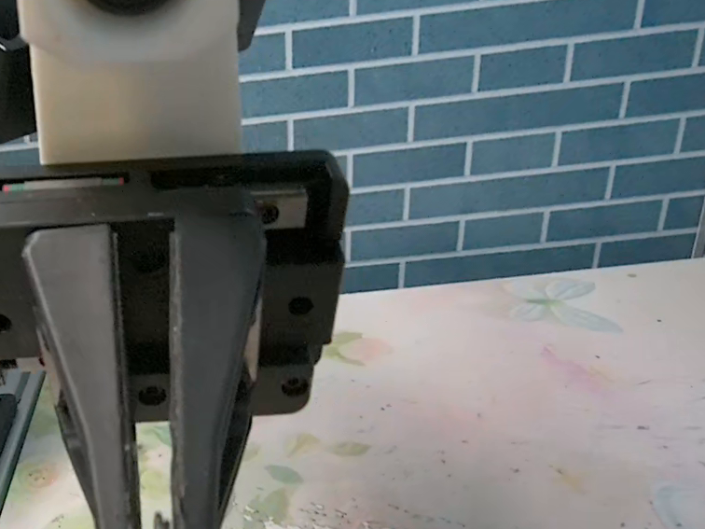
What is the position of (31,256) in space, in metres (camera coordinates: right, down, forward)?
(-0.069, -0.002, 0.125)

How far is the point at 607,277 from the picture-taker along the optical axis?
2.438 feet

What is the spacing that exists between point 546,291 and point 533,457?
0.26m

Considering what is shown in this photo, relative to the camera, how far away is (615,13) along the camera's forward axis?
29.05 inches

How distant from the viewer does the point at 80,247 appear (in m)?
0.13

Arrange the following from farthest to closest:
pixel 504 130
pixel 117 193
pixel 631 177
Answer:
pixel 631 177, pixel 504 130, pixel 117 193

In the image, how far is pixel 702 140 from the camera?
815 millimetres

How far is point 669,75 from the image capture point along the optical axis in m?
0.78

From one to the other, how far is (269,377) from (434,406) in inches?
14.27

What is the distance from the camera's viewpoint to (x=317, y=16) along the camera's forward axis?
652 mm

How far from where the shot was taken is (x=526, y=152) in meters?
0.76

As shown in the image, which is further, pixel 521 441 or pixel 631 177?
pixel 631 177

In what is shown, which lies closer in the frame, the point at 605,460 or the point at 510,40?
the point at 605,460

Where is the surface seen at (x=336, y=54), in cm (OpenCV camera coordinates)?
(-2.3, -19.7, 67.1)

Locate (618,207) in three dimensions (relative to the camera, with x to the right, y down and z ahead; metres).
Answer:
(0.270, -0.057, 0.817)

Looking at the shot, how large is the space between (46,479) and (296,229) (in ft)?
1.14

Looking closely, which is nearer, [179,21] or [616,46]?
[179,21]

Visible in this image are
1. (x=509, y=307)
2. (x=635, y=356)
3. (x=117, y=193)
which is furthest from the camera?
(x=509, y=307)

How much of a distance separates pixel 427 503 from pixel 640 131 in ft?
1.68

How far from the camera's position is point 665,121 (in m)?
0.79

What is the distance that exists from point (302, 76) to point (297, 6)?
0.206 ft

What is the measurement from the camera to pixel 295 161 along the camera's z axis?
0.17 meters

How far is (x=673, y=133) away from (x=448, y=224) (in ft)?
0.78
